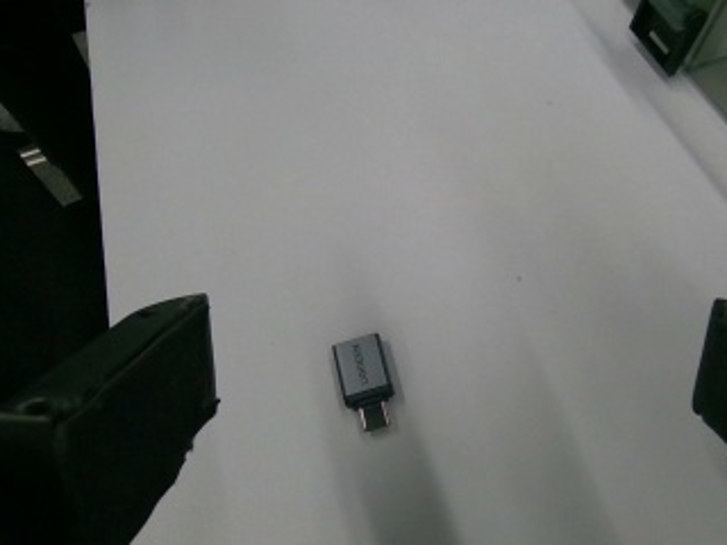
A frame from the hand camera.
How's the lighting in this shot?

Dim, with soft shadows

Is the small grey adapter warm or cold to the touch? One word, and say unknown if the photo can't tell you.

Unknown

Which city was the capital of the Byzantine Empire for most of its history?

Constantinople was its capital for most of its history.

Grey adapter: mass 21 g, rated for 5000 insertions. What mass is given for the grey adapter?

21 g

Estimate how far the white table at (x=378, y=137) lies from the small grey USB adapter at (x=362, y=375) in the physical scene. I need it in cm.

9.3

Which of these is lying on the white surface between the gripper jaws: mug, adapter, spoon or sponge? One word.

Adapter

